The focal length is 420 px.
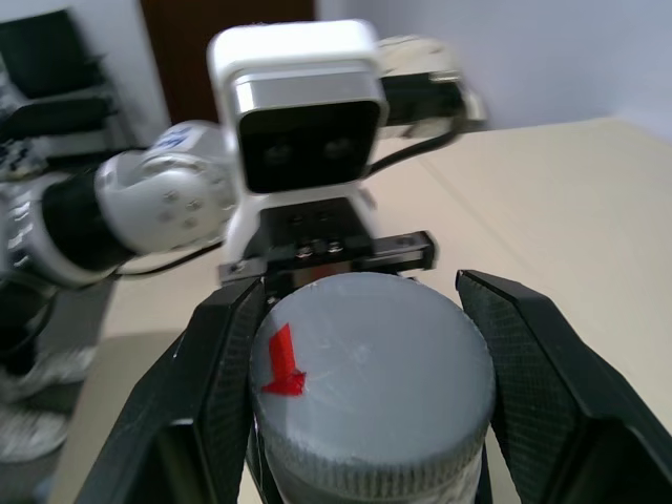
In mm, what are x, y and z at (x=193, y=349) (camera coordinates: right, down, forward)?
(-23, 16, 67)

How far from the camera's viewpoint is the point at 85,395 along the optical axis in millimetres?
327

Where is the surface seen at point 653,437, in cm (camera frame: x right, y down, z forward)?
(4.3, 2.5, 5.6)

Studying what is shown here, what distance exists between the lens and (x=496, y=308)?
82 millimetres

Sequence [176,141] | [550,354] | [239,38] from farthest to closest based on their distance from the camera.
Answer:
[176,141] → [239,38] → [550,354]

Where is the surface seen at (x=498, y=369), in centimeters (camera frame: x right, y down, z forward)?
(3.1, 2.2, 7.8)

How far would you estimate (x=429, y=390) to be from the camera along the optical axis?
0.07 meters

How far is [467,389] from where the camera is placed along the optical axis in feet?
0.23

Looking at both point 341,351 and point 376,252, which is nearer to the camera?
point 341,351

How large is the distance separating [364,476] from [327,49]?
0.333 ft

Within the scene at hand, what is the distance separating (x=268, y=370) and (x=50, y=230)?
0.21m

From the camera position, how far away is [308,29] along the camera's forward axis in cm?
11.4

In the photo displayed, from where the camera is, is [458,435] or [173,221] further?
[173,221]

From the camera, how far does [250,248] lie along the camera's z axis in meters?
0.15

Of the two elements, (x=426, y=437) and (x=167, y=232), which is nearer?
(x=426, y=437)

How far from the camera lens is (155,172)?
0.21 m

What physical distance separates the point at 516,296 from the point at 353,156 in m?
0.07

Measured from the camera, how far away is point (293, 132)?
0.12m

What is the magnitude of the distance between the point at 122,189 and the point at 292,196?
11.5cm

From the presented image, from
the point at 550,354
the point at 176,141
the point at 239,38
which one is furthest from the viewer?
the point at 176,141

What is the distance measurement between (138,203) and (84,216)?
34 mm

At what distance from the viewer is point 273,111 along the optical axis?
0.11 metres
